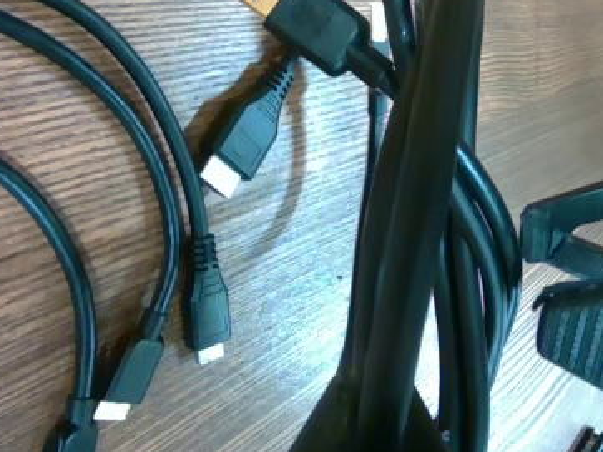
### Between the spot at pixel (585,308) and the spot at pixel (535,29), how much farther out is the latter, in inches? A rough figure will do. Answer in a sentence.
The spot at pixel (535,29) is 9 in farther back.

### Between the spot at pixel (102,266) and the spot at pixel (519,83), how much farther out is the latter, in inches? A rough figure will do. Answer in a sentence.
The spot at pixel (519,83) is 6 in farther back.

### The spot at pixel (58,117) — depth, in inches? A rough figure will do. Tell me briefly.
6 in or so.

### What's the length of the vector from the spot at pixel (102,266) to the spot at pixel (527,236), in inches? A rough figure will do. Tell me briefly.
Best guess: 5 in.

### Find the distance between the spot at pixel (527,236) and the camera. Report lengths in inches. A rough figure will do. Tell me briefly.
6 in or so.

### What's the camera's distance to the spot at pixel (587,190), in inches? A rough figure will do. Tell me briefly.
Maybe 6 in.

